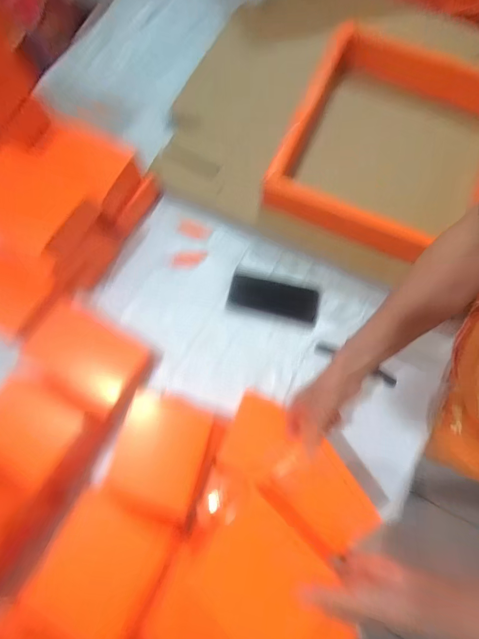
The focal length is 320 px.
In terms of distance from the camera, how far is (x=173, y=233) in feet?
1.956

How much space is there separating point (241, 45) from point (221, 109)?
13.7 centimetres

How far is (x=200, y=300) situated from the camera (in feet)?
1.898

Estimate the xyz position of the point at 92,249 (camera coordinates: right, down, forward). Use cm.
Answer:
(-24.7, -11.8, 54.1)

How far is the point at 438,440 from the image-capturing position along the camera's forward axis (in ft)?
1.664

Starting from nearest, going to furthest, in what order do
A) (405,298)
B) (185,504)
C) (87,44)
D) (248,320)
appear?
(405,298) → (185,504) → (248,320) → (87,44)

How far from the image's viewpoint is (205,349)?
0.558 meters

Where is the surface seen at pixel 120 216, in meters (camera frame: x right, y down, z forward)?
(-0.207, -0.178, 0.559)

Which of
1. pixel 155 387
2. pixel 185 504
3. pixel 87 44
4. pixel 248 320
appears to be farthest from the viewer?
pixel 87 44

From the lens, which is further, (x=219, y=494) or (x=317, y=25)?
(x=317, y=25)

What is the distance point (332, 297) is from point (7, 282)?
0.530m

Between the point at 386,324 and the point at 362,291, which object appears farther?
the point at 362,291

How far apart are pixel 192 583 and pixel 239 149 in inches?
34.56

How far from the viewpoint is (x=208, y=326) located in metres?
0.568

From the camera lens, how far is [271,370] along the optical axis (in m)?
0.557

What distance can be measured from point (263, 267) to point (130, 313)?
0.809ft

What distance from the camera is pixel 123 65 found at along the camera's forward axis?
83.4 cm

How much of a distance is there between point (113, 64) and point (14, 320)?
0.730 meters

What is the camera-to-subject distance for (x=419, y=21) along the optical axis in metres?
0.779

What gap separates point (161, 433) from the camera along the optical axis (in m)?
0.487

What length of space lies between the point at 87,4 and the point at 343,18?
1.236 meters

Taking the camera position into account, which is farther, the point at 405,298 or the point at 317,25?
the point at 317,25

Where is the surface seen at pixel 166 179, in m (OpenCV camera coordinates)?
(-0.139, -0.268, 0.614)
